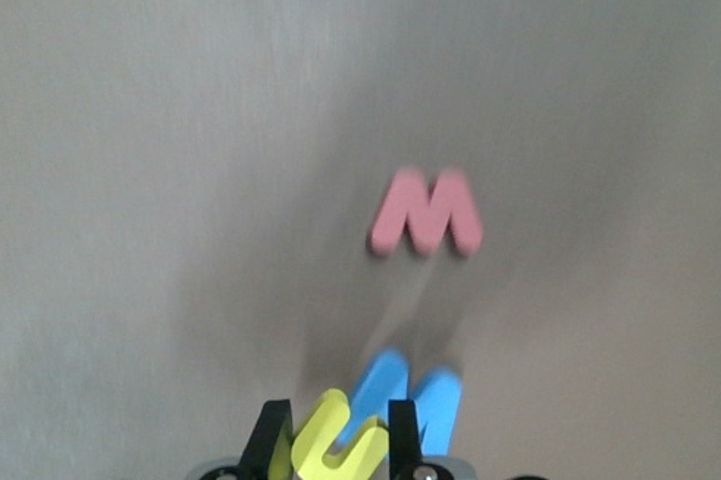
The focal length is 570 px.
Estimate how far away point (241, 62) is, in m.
0.172
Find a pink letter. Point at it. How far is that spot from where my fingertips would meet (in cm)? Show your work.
Where the fingertips would meet: at (338, 428), depth ≈ 16.4 cm
Pink letter: at (410, 207), depth ≈ 17.8 cm
Forward = object depth − fingertip depth = 17.8 − 16.4 = 1.4 cm
Right of the fingertips ≈ 2.1 cm
Down from the fingertips ≈ -6.4 cm
Straight-line distance = √(forward² + right² + down²) = √(1.4² + 2.1² + (-6.4)²) = 6.9 cm
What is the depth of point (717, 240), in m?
0.210
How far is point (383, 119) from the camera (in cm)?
18.2
